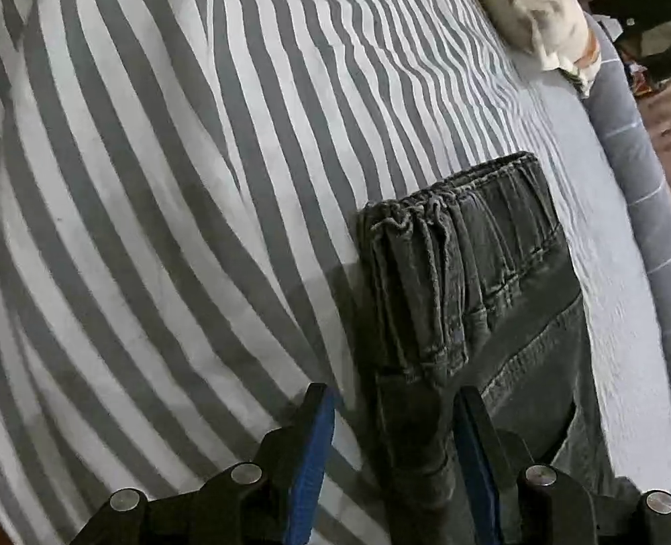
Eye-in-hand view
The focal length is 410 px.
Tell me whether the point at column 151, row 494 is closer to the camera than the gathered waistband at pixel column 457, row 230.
Yes
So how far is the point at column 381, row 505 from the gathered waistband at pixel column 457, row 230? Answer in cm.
Approximately 9.8 centimeters
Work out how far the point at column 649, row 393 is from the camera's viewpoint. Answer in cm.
Approximately 50.7 centimeters
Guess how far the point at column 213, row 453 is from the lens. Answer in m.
Approximately 0.094 meters
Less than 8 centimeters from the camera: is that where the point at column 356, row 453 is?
No
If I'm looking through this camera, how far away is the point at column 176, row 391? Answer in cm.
Approximately 9.2 centimeters
